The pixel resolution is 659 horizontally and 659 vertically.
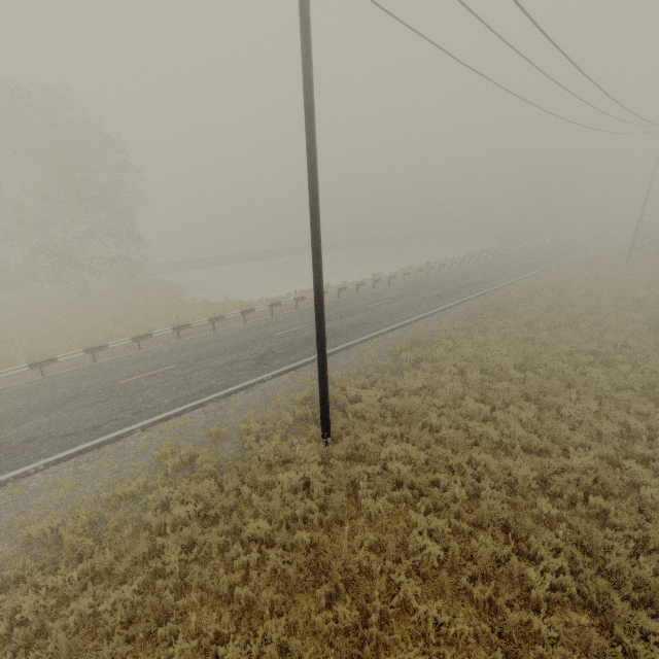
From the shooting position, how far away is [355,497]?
26.5ft

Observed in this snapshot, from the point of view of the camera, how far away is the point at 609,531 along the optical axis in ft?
21.6

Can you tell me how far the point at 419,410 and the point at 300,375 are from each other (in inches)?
213

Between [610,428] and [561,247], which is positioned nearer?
[610,428]

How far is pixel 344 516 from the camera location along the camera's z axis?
7.55m

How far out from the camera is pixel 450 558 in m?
6.26

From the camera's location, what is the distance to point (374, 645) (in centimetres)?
514

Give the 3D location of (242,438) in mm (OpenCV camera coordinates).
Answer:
(-2688, 3356, 10180)

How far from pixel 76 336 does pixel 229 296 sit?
12676 millimetres

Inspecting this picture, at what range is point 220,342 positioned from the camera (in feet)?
56.8

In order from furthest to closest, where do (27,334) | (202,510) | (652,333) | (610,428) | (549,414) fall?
1. (27,334)
2. (652,333)
3. (549,414)
4. (610,428)
5. (202,510)

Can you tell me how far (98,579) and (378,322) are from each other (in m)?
15.7

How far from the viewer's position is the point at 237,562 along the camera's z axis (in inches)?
253

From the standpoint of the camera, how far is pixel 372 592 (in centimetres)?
606

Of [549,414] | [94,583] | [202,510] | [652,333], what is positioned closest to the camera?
[94,583]

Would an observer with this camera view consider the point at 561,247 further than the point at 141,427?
Yes

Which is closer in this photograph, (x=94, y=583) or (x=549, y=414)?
(x=94, y=583)

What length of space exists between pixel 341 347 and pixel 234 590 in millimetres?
11062

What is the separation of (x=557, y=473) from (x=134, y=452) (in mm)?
11629

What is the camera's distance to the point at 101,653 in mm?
5047

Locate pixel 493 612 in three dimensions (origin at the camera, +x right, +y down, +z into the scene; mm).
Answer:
(2829, 4869, 5676)

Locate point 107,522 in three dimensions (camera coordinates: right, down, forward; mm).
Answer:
(-4748, 4131, 7051)
